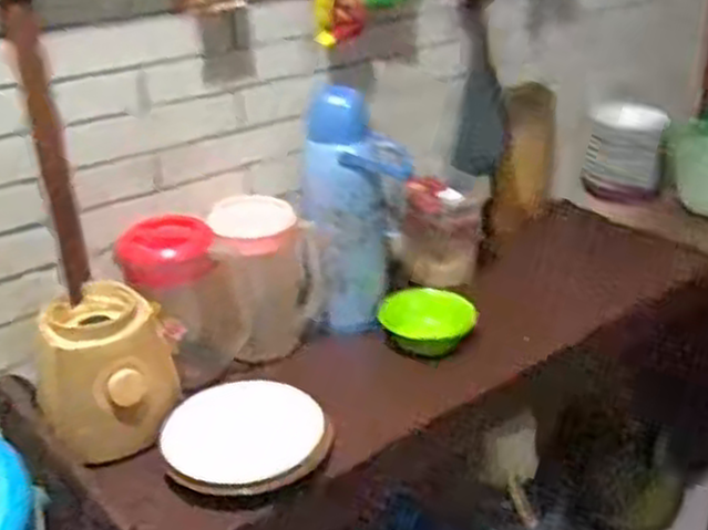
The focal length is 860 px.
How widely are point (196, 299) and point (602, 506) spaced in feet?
3.793

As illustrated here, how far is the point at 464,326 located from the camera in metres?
1.372

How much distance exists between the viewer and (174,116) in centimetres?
120.7

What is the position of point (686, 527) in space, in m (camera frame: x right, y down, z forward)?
(0.774, 0.611, 1.950)

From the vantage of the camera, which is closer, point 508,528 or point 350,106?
point 350,106

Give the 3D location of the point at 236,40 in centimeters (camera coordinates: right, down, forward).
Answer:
(-15.9, -31.0, 119.3)

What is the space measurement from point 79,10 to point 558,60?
3.708 ft

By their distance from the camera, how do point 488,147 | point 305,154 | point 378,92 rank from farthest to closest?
point 488,147 → point 378,92 → point 305,154

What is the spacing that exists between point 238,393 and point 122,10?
51.7cm

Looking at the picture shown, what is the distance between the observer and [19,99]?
1.094 m

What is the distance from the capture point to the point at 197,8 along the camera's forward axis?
1.136 m

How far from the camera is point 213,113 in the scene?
4.078 ft

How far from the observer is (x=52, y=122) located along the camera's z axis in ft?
3.687

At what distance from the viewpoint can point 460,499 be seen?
1.625m

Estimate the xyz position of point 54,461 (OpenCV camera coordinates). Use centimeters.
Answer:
(-36.7, 24.3, 111.4)

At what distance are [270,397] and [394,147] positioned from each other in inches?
16.68

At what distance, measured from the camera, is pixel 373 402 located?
4.611ft

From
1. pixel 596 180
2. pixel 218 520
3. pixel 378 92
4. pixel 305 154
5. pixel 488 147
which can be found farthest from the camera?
pixel 596 180

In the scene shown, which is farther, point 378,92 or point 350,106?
point 378,92

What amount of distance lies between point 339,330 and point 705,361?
3.389 feet

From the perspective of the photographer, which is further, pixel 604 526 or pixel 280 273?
pixel 604 526

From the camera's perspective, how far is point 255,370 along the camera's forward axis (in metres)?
1.331

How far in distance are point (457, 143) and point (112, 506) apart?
2.688 ft
